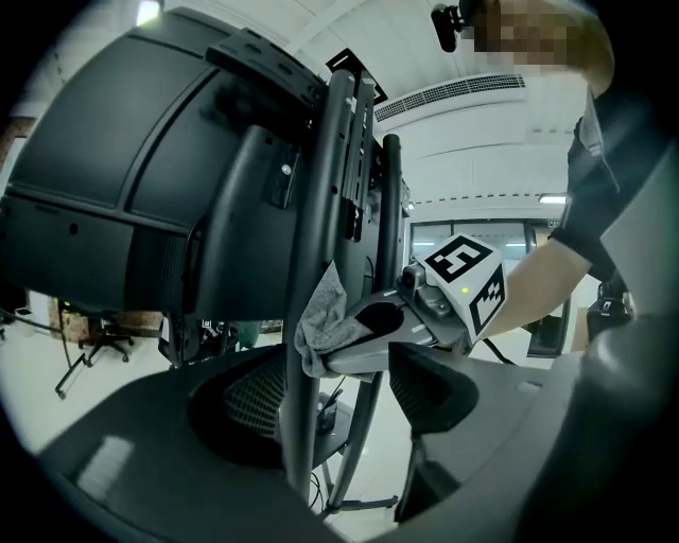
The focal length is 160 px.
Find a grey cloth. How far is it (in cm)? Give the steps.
Pixel: (324, 331)
Edges: (305, 309), (357, 340)
Span in the image = √((357 − 305)² + (340 − 309)²) = 61 px
True span ≈ 5.7 cm
Distance from the camera = focal length × true span / span in the image = 160 × 5.7 / 61 = 15.0 cm
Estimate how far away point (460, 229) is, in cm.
311.5
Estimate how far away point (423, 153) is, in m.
1.503
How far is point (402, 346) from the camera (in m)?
0.083
